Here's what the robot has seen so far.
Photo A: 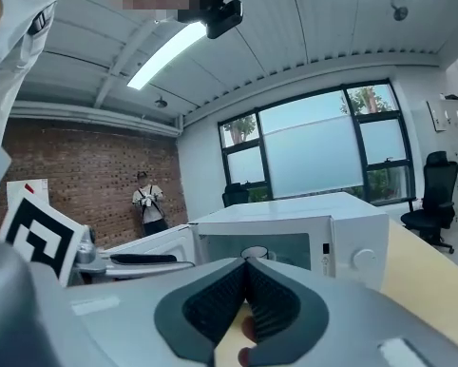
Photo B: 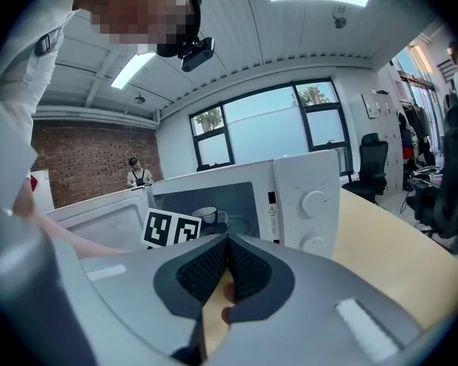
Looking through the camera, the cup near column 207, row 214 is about 0.31 metres away.
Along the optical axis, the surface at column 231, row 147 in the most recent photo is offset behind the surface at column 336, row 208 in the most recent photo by 2.46 metres.
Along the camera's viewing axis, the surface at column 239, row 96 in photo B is 2.27 metres out.
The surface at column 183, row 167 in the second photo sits 2.96 metres from the camera.
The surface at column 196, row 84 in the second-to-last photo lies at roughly 2.23 metres from the camera.
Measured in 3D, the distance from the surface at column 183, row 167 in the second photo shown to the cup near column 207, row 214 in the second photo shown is 2.93 metres.
